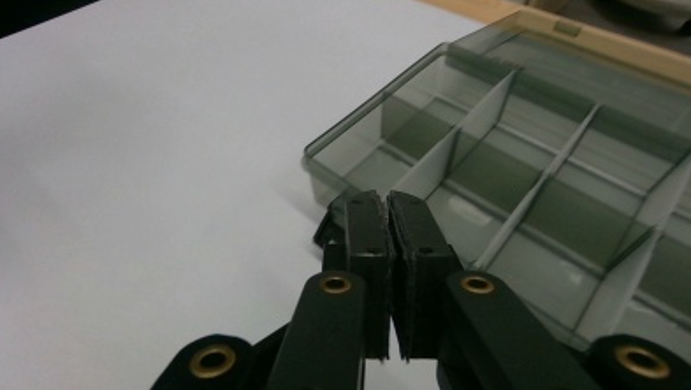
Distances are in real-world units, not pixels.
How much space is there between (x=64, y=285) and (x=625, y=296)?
0.25 m

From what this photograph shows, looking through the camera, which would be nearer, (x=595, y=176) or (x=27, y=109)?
(x=595, y=176)

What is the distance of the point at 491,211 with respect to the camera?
0.21 meters

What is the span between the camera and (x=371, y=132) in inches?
9.01

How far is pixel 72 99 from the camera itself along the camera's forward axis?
11.36 inches

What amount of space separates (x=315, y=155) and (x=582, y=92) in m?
0.21

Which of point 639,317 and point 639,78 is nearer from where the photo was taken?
point 639,317

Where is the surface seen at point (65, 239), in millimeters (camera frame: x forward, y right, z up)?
(211, -155, -25)

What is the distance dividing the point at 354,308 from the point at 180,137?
0.764 ft

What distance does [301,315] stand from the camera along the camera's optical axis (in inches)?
2.47

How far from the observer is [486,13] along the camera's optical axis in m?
0.36

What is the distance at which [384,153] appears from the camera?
24.0cm

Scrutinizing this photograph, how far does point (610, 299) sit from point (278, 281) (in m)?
0.15

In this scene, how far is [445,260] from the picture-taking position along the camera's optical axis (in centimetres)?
7.6

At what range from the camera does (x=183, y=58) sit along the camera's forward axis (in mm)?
318

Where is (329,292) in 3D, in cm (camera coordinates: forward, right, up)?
(6.9, -0.3, -1.8)

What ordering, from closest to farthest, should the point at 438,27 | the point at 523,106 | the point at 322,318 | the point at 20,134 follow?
the point at 322,318, the point at 523,106, the point at 20,134, the point at 438,27

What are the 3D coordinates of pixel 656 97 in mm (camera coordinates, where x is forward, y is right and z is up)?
(265, 219, 69)

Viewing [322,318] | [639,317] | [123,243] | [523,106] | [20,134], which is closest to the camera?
[322,318]

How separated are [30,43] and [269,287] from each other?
33.5cm

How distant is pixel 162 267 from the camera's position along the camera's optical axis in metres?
0.20

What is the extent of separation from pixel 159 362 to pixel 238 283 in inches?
1.88
